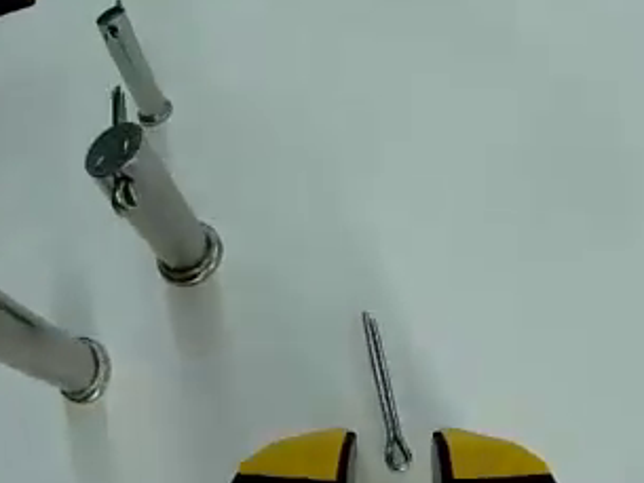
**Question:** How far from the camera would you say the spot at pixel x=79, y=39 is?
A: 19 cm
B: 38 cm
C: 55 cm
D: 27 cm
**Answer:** D: 27 cm

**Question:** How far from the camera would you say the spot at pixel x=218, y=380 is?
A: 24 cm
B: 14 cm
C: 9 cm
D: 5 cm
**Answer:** B: 14 cm

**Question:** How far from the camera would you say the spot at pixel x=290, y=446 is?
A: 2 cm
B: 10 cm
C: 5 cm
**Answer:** B: 10 cm

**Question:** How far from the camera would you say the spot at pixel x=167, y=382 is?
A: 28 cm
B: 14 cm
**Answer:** B: 14 cm

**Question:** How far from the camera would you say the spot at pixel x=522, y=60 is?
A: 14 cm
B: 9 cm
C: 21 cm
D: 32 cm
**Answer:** C: 21 cm

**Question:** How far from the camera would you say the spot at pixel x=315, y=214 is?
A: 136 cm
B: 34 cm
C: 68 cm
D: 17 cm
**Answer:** D: 17 cm

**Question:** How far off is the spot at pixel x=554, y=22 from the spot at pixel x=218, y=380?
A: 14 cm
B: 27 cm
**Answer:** B: 27 cm

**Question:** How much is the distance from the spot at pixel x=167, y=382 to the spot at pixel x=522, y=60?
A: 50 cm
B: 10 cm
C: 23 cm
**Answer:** C: 23 cm

